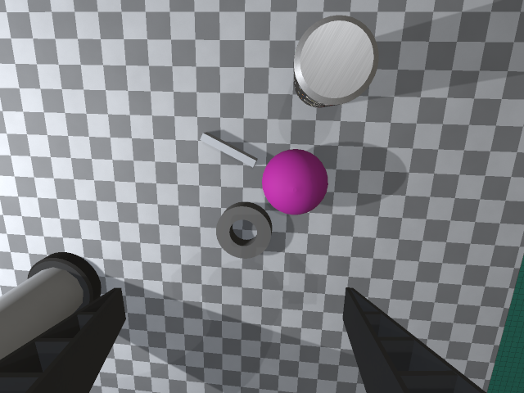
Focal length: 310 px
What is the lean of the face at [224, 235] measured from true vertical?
89°
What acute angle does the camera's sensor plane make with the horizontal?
16°
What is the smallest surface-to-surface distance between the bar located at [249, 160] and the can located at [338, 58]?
7.7 cm
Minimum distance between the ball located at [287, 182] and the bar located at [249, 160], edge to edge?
1.5 cm
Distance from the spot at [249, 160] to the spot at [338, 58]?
16.1 cm
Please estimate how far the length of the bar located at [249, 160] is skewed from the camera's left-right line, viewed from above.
27°
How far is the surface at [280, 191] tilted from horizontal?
25°
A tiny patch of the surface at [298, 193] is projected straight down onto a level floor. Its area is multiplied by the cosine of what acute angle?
9°
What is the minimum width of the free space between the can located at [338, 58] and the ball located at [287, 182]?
4.3 cm
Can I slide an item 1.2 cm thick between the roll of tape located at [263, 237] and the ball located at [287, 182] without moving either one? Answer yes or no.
yes
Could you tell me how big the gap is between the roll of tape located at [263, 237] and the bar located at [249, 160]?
4.4 cm
